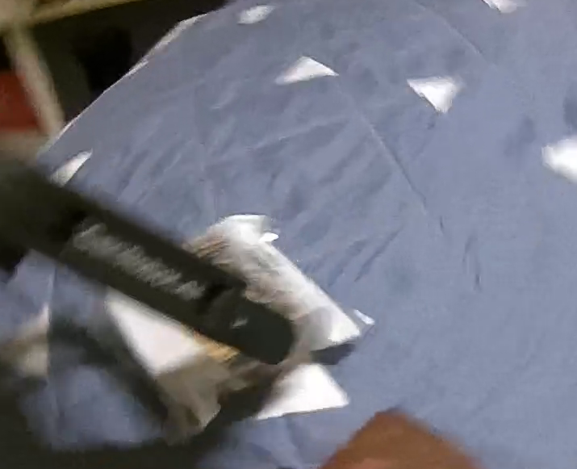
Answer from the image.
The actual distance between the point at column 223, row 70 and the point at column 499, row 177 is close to 243 mm.
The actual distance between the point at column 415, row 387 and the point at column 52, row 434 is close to 163 mm.
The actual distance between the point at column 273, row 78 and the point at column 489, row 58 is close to 153 mm.
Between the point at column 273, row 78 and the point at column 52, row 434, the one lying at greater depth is the point at column 273, row 78.
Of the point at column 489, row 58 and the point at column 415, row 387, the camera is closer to the point at column 415, row 387.
